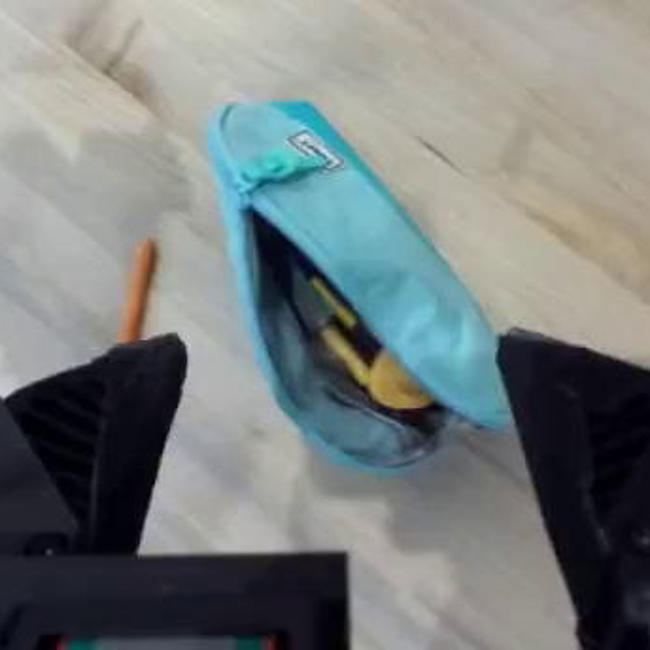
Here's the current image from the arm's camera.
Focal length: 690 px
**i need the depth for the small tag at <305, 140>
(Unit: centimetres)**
39.4 centimetres

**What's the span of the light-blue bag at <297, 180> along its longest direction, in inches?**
8.6 inches

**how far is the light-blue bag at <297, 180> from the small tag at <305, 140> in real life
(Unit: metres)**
0.040 metres

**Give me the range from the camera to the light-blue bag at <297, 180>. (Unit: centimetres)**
36.5 centimetres

